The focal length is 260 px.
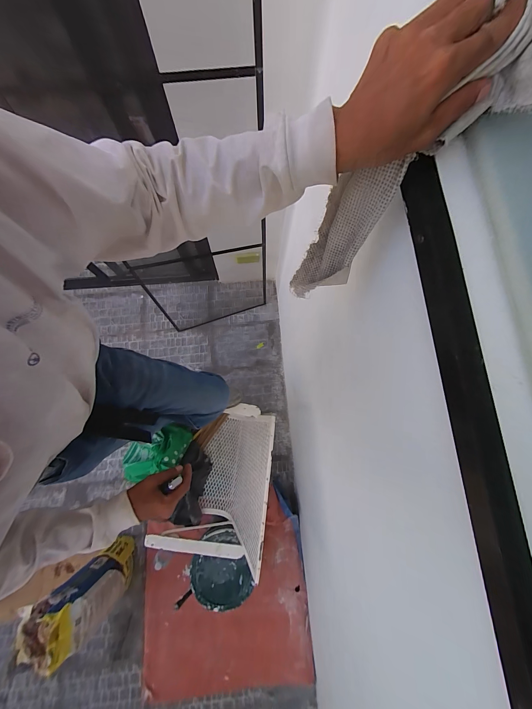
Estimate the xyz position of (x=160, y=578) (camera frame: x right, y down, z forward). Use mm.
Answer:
(-606, 1285, 1492)

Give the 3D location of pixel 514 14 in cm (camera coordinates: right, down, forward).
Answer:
(18.3, -25.0, 19.2)

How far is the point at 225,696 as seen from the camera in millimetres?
1354

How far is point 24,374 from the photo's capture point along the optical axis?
251mm

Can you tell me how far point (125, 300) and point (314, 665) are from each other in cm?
232.5

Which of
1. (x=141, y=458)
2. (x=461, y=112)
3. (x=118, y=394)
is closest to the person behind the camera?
(x=461, y=112)

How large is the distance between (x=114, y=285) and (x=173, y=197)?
5.602ft

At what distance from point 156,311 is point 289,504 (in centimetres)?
143.7

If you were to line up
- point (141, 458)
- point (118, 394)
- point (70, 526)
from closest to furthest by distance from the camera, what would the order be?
point (70, 526)
point (118, 394)
point (141, 458)

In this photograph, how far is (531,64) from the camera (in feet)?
0.660

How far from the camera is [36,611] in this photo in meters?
0.968

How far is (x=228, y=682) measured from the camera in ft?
4.484

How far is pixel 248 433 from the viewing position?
1195 mm

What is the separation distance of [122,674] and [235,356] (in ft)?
5.957

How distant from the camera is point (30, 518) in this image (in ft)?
1.273

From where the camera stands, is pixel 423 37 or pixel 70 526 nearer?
pixel 423 37

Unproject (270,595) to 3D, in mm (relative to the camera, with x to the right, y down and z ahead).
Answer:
(27, 1303, 1408)

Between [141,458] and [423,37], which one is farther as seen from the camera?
[141,458]

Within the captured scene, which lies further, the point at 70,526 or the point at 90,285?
the point at 90,285

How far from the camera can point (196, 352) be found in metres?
1.687

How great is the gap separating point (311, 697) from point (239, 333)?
1989 mm

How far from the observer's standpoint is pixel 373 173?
0.964 ft

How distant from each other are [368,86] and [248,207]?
14.4cm
